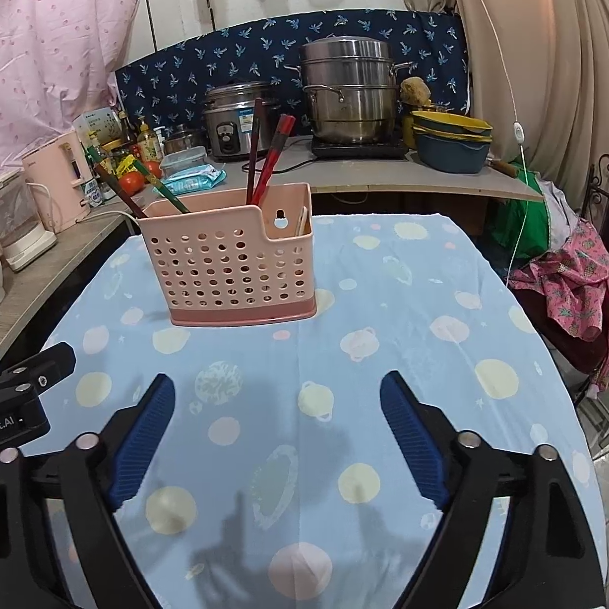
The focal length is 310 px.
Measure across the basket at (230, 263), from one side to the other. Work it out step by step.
Actual size ~ 15.9 cm
Edge pixels: (222, 191), (235, 325)
Size in the image = sqrt((235 - 222)**2 + (325 - 191)**2) = 135 px
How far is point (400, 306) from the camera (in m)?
0.356
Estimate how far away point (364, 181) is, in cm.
64.5
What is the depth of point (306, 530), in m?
0.182
